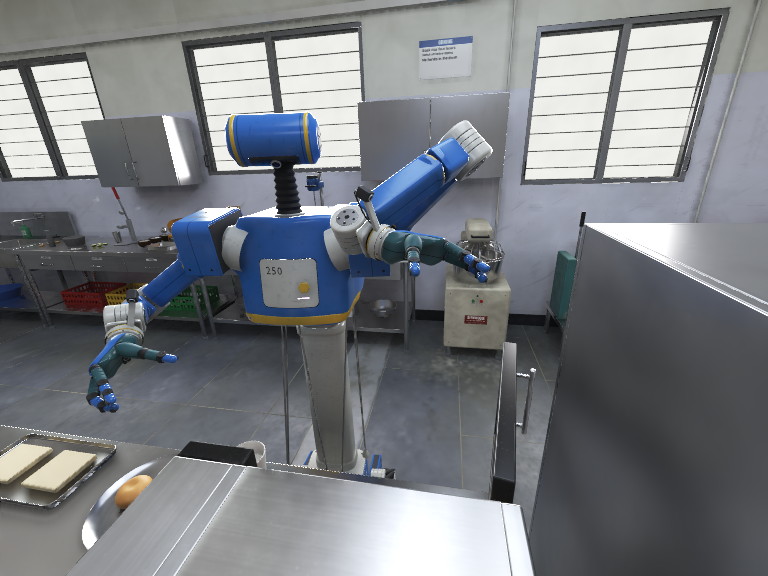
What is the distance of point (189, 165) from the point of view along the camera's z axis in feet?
10.323

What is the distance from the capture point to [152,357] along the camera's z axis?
25.88 inches

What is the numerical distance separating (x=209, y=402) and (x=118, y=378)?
3.052 ft

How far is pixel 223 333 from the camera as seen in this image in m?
3.298

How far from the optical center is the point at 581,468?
1.553 feet

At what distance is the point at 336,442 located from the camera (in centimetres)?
134.6

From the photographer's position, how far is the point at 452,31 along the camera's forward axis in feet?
8.309

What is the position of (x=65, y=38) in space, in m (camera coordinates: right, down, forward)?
(-2.866, -2.245, 3.028)

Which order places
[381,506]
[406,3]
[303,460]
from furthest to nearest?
[406,3]
[303,460]
[381,506]

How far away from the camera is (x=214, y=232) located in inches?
33.74

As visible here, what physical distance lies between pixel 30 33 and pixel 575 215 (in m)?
5.190

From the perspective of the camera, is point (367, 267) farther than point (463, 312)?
No

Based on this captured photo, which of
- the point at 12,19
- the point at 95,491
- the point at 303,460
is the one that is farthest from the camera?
the point at 12,19

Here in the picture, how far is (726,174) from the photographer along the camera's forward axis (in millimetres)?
2540

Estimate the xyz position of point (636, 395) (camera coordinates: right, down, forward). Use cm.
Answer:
(25.9, 11.0, 34.6)

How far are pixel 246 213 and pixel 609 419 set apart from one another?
3.505 metres

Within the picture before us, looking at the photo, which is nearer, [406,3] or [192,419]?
[192,419]

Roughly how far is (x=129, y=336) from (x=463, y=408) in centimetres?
196.2

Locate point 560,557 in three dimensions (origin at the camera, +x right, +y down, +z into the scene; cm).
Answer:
(28.4, 43.4, 54.2)

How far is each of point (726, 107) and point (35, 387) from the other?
18.070 ft

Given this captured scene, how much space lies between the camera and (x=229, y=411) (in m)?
2.251

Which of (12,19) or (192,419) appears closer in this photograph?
(192,419)

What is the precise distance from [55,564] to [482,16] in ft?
11.110
